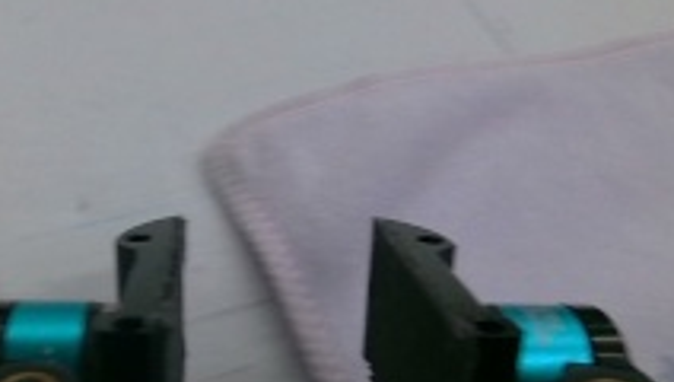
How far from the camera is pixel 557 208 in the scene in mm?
166

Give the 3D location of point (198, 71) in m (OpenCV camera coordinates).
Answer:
(-0.031, -0.027, 0.155)

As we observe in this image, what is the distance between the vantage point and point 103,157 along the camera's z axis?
0.13 m

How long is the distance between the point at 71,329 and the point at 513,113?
0.14 m

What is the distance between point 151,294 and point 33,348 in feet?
0.05

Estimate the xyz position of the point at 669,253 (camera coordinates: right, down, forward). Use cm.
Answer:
(7.3, 1.4, 16.9)

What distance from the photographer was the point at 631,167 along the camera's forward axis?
0.605 ft

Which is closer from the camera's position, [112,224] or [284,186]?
[112,224]

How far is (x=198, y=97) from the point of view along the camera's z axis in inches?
5.92

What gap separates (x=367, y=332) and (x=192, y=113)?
6.2 centimetres

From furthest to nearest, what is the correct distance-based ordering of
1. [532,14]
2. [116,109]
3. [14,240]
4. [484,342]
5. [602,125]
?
[532,14] → [602,125] → [116,109] → [14,240] → [484,342]

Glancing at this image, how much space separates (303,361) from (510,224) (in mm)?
61

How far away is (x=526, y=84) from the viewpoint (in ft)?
0.63

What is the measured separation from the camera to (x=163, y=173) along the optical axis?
134mm

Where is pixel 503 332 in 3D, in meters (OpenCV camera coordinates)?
(0.017, 0.015, 0.074)

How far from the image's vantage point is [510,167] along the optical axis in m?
0.17

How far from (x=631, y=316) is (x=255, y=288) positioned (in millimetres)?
80

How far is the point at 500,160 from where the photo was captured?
0.557 feet

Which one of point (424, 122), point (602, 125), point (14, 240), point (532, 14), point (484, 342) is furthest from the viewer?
point (532, 14)

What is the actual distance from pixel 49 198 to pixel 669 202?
143 mm

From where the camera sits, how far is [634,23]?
0.750 feet

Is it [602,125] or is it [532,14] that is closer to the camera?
[602,125]

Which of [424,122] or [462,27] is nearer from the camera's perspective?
[424,122]
